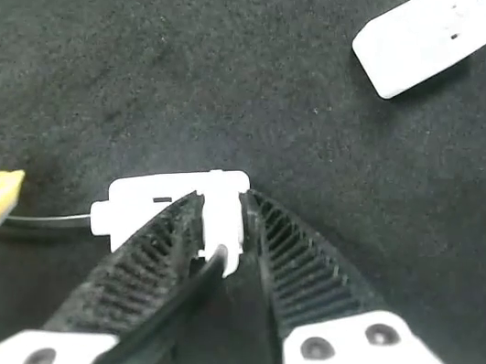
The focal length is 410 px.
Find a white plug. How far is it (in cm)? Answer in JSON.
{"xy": [435, 30], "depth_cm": 14.6}
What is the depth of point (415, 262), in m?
0.167
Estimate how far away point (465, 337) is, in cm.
16.5
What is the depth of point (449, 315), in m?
0.166
